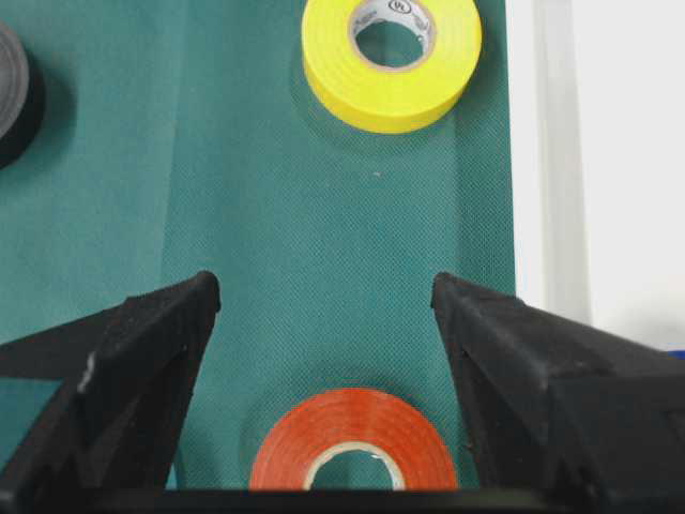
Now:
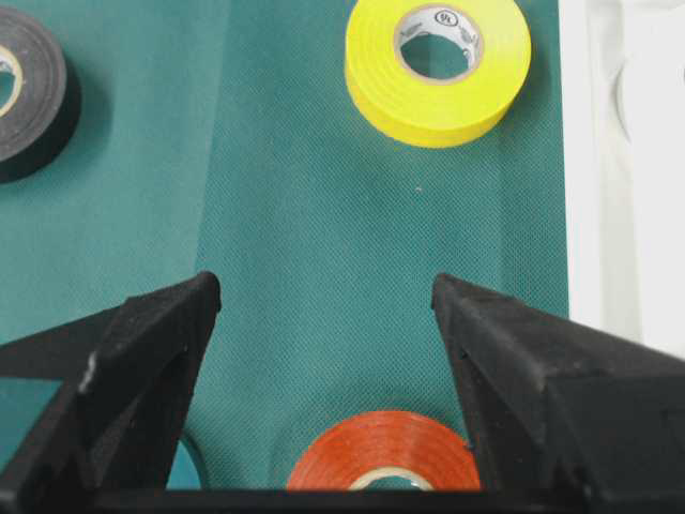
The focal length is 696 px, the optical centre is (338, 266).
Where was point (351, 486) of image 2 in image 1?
[315, 462]
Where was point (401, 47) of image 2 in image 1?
[357, 36]
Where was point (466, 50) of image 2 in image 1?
[420, 37]
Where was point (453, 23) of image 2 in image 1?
[406, 10]
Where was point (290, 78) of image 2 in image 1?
[250, 68]
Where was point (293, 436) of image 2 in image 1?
[262, 415]
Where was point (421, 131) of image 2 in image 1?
[377, 118]
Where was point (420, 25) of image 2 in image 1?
[374, 13]
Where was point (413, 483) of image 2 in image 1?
[374, 455]
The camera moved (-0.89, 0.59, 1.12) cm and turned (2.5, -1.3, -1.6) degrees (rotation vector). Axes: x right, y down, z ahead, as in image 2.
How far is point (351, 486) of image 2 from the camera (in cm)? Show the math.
Match in image 1: (315, 462)
Lens distortion: small
Corrected for the turn = (315, 462) rotated by (-2.5, 1.3, 1.6) degrees = (325, 495)
Parallax in x = 325 - 351 = -26 px
Pixels from centre = 325 - 338 = -13 px
Depth = (focal length * move right - pixels from centre * move ahead) / parallax = (696 * (-0.89) - (-13) * 1.12) / (-26) = (-619.44 - (-14.56)) / (-26) = -604.88 / (-26) = 23.3 cm
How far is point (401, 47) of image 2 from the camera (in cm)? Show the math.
Match in image 1: (357, 36)
Lens distortion: small
Corrected for the turn = (357, 36) rotated by (-2.5, 1.3, 1.6) degrees = (378, 70)
Parallax in x = 378 - 401 = -23 px
Pixels from centre = 378 - 338 = 40 px
Depth = (focal length * move right - pixels from centre * move ahead) / parallax = (696 * (-0.89) - 40 * 1.12) / (-23) = (-619.44 - 44.8) / (-23) = -664.24 / (-23) = 28.9 cm
